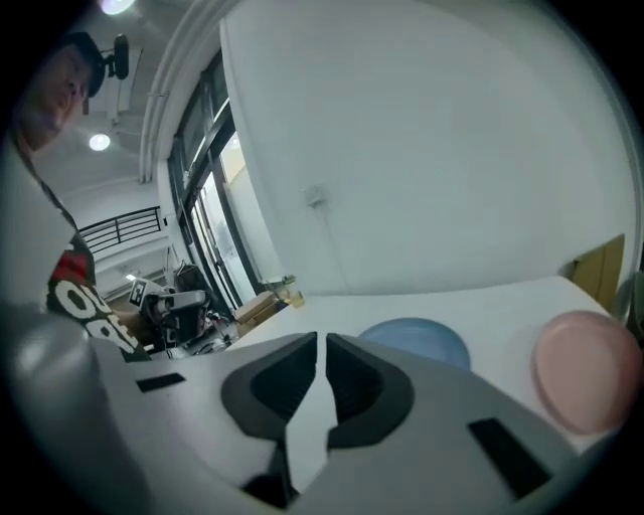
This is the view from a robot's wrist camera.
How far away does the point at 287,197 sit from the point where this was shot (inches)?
30.4
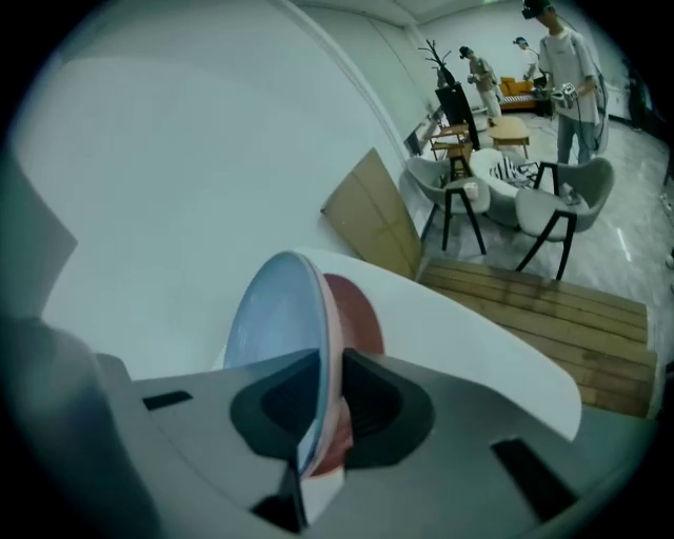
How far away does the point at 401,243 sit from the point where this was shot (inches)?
45.6
